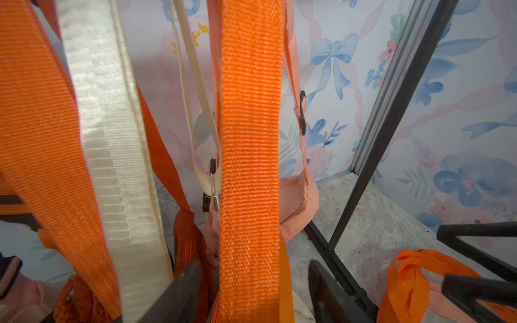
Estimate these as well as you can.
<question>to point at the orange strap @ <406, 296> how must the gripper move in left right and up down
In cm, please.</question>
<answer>29cm right; 28cm down</answer>
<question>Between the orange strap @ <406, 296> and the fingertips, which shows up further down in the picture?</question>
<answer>the orange strap @ <406, 296></answer>
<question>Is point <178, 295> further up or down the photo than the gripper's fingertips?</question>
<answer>down</answer>
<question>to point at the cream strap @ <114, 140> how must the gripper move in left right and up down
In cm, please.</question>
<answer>7cm left; 6cm up</answer>
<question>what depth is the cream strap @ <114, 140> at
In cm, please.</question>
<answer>9cm</answer>
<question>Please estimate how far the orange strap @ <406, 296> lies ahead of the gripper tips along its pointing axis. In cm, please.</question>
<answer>14cm</answer>
